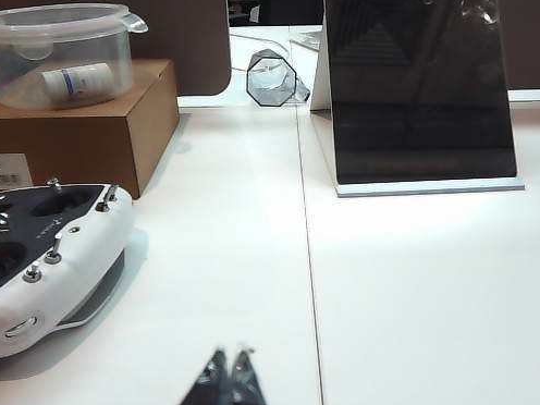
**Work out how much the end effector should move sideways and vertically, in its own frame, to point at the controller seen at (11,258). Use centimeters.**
16.8 centimeters left, then 12.7 centimeters down

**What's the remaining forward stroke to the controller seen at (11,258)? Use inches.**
7.5 inches

